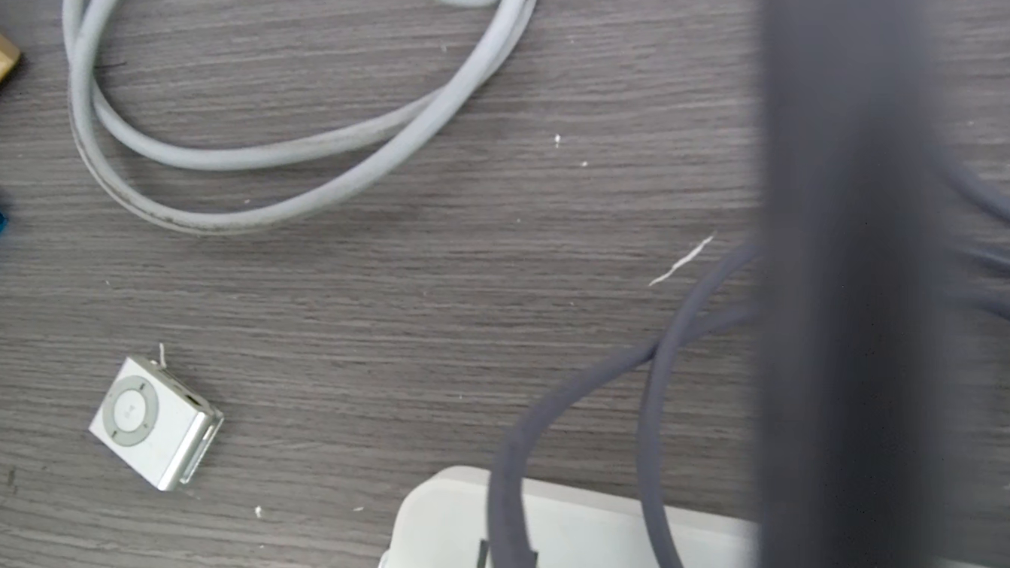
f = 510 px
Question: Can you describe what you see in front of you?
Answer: A small silver music player lies on a grey wood-grain surface with a looped pale cable, dark cables, part of a white object, and a blurry dark vertical bar close to the camera.

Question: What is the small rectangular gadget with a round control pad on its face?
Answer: A clip-on music player

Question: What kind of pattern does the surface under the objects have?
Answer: It has a streaky wood-grain pattern in grey-brown.

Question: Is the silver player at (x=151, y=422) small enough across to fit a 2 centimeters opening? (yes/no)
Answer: No

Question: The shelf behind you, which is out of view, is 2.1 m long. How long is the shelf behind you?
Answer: 2.1 m

